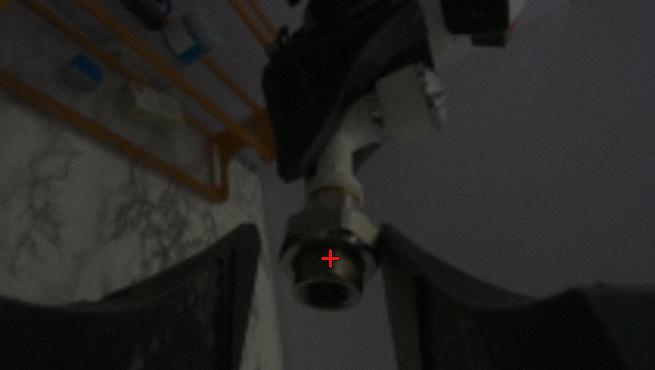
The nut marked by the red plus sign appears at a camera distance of 118 millimetres.
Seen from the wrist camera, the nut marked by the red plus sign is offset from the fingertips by 6 millimetres to the right.
